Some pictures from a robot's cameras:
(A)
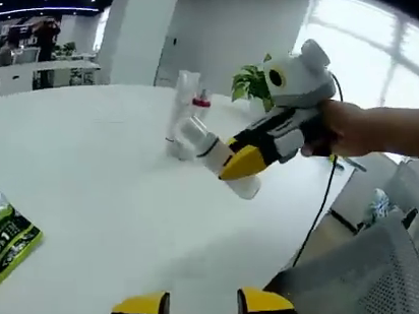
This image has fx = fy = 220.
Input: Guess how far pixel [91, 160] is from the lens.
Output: 0.366 m
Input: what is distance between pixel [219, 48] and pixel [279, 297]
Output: 3.291 m
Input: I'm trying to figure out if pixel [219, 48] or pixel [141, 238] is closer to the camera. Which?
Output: Pixel [141, 238]
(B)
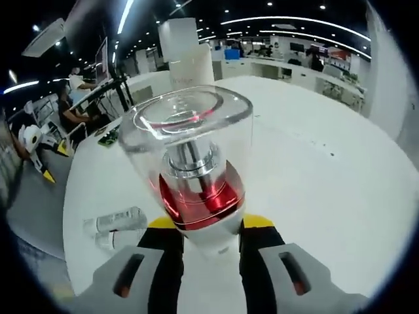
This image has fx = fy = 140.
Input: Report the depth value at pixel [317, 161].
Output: 0.213 m
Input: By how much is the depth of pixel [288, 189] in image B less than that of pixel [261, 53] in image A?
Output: 2.369 m
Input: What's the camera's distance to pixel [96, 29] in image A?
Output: 4.063 m
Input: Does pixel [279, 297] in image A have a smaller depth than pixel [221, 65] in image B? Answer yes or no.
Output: Yes
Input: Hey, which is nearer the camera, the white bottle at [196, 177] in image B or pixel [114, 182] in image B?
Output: The white bottle at [196, 177] in image B
